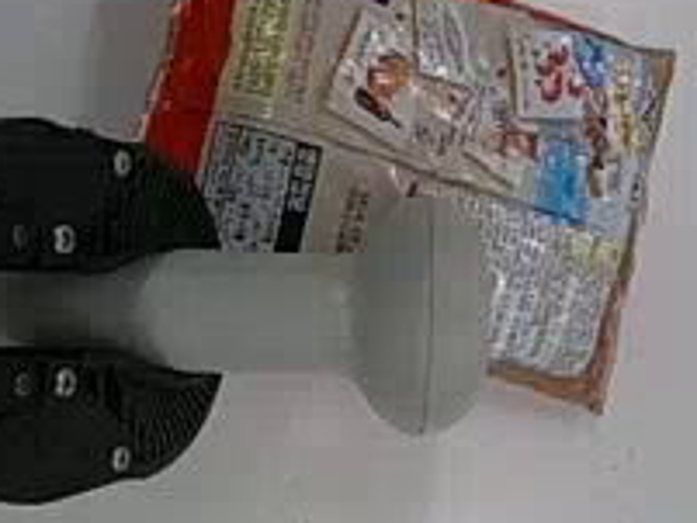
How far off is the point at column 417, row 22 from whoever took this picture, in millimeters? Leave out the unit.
274
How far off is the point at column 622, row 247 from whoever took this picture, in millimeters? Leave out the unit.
309
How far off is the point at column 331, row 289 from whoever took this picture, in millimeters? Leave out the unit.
193
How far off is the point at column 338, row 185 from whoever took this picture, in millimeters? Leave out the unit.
254
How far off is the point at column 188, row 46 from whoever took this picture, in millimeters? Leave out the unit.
251
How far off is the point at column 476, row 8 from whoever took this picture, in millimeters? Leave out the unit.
297
